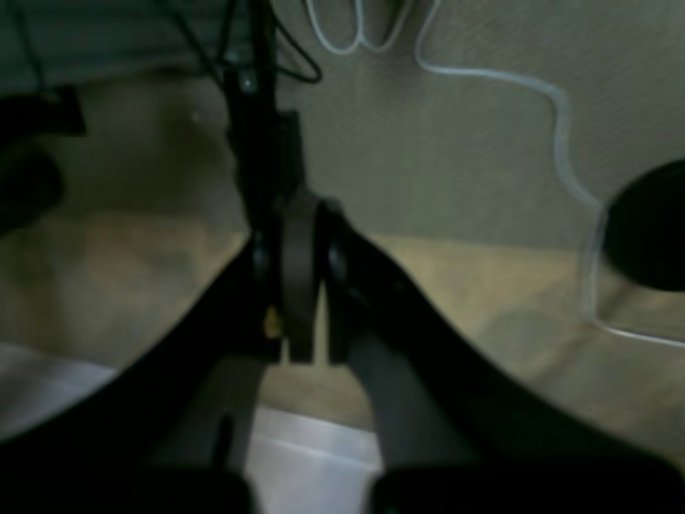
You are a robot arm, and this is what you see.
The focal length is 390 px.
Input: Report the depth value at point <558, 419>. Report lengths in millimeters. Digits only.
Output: 55
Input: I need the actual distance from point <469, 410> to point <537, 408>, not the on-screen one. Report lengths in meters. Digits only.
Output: 0.010
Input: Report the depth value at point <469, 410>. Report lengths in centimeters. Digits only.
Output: 5.5
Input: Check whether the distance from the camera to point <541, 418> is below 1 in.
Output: Nope
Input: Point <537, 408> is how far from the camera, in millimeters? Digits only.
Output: 56
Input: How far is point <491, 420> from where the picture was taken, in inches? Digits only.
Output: 2.1
